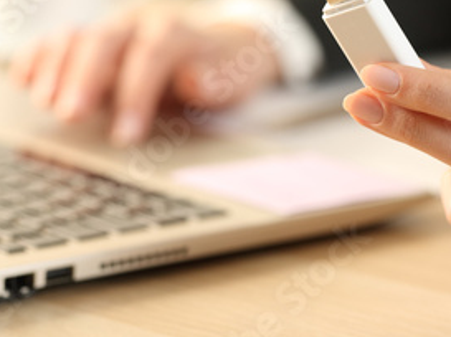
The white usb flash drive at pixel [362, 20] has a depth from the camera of 0.505m.
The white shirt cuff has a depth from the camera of 0.853m.
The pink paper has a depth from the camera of 0.639m.
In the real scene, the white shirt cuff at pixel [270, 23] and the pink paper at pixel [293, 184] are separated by 0.226m, point to point.
